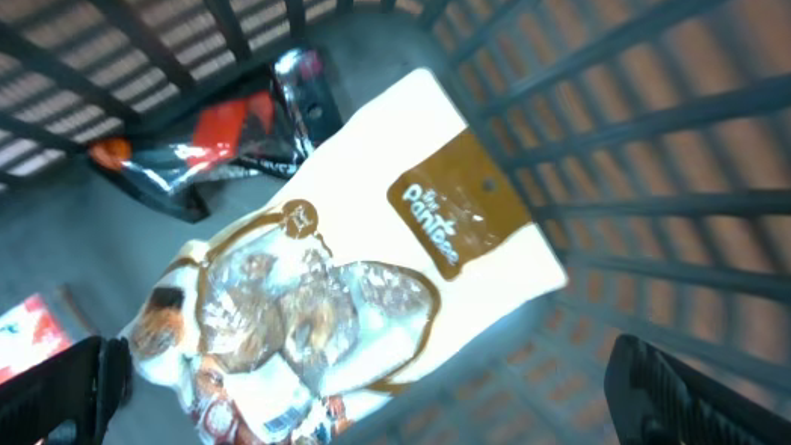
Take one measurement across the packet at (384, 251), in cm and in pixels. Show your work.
True span: about 21.6 cm
Edges: (182, 398), (498, 170)
Apparent span = sqrt((498 - 182)^2 + (398 - 170)^2) = 390 px
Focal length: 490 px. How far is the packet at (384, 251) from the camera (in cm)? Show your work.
Depth = focal length * true span / apparent span = 490 * 21.6 / 390 = 27.1 cm
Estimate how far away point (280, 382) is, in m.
0.271
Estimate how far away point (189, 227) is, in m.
0.297
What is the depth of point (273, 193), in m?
0.303
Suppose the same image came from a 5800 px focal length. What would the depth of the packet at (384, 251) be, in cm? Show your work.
Depth = focal length * true span / apparent span = 5800 * 21.6 / 390 = 321.2 cm
